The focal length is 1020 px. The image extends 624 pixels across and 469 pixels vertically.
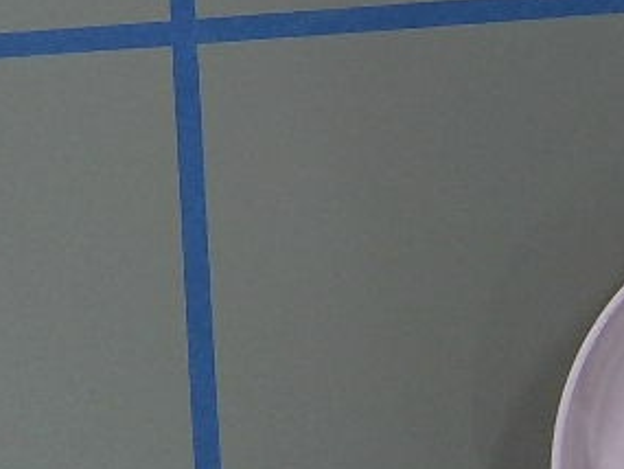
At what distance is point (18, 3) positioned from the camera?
1.311 ft

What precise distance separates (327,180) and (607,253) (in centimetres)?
11.0

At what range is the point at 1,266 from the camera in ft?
1.31

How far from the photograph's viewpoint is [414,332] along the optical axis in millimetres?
393

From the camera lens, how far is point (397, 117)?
0.39 m

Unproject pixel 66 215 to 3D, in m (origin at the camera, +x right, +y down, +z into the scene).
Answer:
(-0.096, -0.007, 0.398)

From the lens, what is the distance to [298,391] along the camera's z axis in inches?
15.53

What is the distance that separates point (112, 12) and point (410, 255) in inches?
5.97

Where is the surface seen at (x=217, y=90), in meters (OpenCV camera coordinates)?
(-0.037, -0.057, 0.397)

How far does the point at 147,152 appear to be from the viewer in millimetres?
397

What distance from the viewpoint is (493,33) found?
1.290 feet

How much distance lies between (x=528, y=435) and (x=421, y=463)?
42mm

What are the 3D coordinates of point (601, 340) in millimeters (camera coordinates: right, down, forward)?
(102, 37, 366)

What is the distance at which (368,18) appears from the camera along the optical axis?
0.40m

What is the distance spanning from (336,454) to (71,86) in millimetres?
177

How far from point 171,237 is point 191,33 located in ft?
0.27

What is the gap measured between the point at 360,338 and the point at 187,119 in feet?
0.36

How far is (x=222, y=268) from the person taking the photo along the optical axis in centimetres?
39.6
